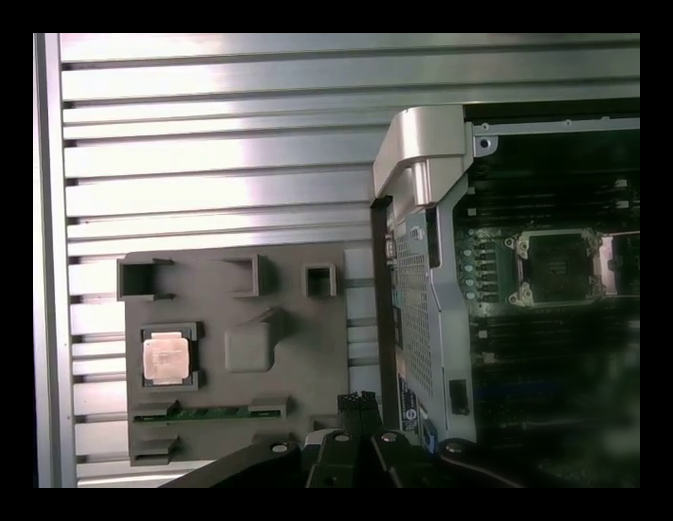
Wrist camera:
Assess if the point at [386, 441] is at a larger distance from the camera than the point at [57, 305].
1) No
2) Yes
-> 1
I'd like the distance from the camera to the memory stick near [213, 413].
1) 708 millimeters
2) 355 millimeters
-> 2
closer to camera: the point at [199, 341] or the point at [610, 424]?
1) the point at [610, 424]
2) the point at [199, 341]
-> 1
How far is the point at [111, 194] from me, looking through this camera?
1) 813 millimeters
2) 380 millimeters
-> 2
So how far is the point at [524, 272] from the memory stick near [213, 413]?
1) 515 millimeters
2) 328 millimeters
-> 2
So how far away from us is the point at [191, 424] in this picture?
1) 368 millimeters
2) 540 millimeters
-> 1
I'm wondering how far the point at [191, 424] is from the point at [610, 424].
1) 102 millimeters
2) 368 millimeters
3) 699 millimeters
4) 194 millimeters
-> 2
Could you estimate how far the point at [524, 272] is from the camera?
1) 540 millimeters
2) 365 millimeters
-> 2
